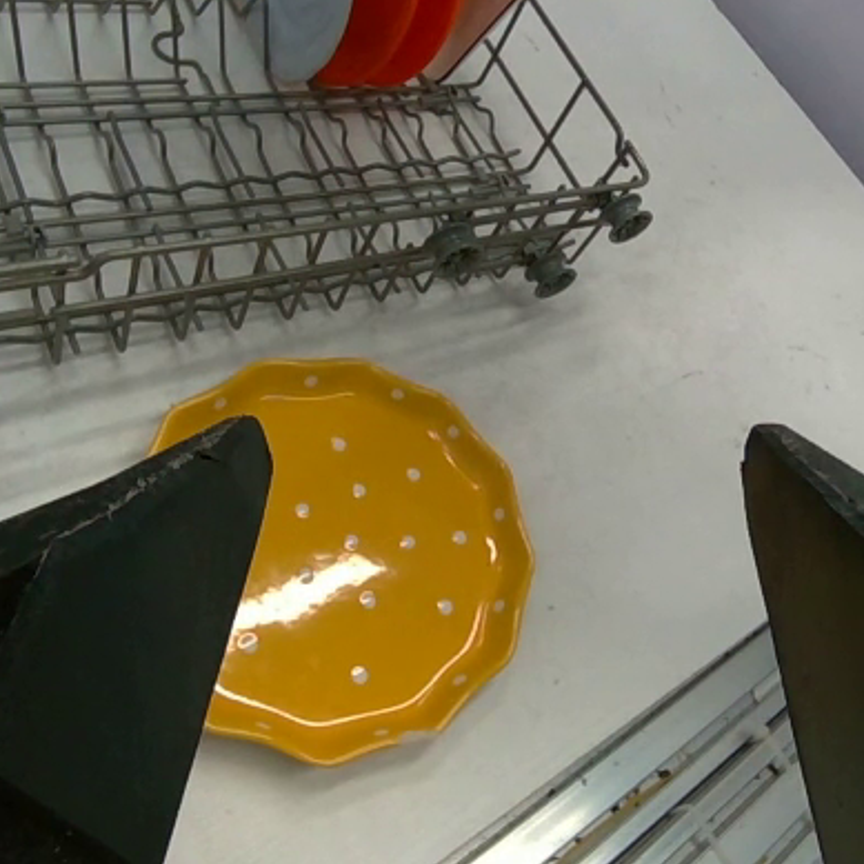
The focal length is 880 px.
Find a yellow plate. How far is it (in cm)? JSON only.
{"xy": [394, 563], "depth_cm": 42.8}
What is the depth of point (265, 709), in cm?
36.8
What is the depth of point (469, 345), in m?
0.531
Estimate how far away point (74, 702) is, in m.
0.089
